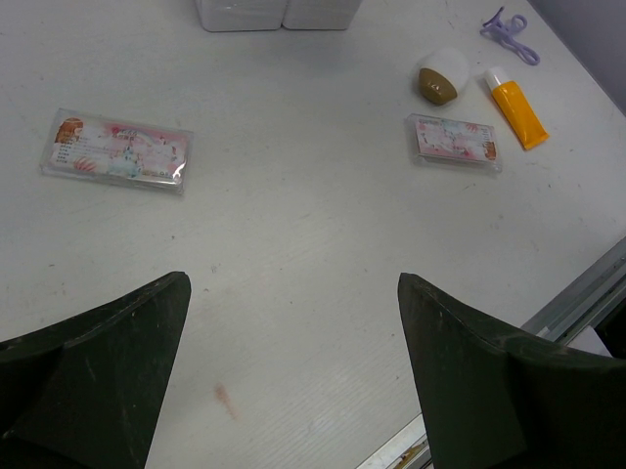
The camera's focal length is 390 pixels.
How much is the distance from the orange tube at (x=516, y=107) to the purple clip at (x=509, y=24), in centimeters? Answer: roughly 18.6 cm
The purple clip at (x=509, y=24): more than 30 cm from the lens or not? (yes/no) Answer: yes
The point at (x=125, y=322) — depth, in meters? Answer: roughly 0.100 m
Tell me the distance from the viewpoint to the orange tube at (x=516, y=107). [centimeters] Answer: roughly 49.1 cm
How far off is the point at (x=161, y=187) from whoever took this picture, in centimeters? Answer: roughly 34.1 cm
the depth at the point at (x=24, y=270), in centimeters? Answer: roughly 29.7 cm
